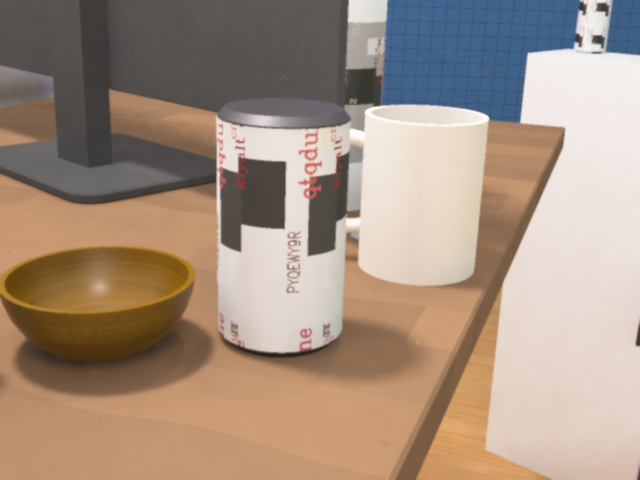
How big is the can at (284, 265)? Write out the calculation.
Real size ≈ 13.1 cm
Edge pixels: (284, 98), (284, 357)
Apparent size = 357 - 98 = 259 px
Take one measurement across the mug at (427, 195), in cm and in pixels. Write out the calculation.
Real size ≈ 7.4 cm
Edge pixels: (362, 189), (480, 200)
Apparent size = sqrt((480 - 362)^2 + (200 - 189)^2) = 119 px
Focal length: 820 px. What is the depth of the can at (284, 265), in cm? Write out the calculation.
Distance from the camera = focal length * real size / apparent size = 820 * 13.1 / 259 = 41.5 cm
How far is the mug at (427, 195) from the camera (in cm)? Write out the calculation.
Distance from the camera = focal length * real size / apparent size = 820 * 7.4 / 119 = 51.0 cm
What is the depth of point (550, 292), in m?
1.76
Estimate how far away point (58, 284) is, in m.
0.44
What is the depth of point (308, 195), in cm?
38.7
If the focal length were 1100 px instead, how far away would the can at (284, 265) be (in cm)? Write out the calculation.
Distance from the camera = focal length * real size / apparent size = 1100 * 13.1 / 259 = 55.6 cm
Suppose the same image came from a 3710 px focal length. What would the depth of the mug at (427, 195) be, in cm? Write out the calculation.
Distance from the camera = focal length * real size / apparent size = 3710 * 7.4 / 119 = 230.7 cm
